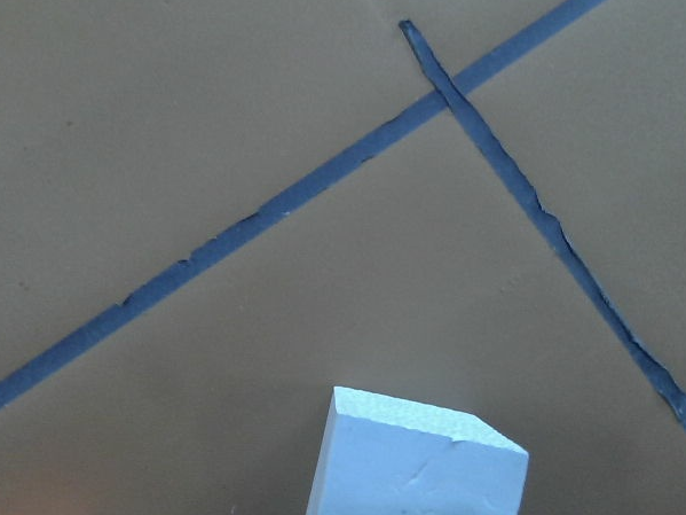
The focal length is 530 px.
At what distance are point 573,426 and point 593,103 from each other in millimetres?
137

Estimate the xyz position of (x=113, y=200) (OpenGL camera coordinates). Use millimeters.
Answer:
(-96, 24, -223)

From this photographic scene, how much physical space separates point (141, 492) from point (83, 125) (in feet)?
0.504

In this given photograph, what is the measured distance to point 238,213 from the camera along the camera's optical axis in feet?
0.733

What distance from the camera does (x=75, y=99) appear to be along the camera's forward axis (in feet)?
0.744

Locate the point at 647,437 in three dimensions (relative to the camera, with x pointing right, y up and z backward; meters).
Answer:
(0.125, -0.074, -0.219)

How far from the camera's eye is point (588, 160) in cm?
23.0

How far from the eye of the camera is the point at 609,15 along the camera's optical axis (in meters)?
0.237

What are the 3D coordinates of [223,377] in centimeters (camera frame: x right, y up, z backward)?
(-4.9, -4.9, -21.7)

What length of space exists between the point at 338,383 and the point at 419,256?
0.062m

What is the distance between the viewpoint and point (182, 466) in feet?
0.698

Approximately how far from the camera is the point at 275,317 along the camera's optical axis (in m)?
0.219

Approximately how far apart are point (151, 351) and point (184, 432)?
36 millimetres

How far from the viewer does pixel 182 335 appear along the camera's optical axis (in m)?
0.218

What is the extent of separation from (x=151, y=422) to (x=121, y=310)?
4.7cm

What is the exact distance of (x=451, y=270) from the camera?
22.3 cm

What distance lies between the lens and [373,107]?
0.229 m

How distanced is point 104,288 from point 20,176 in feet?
0.198
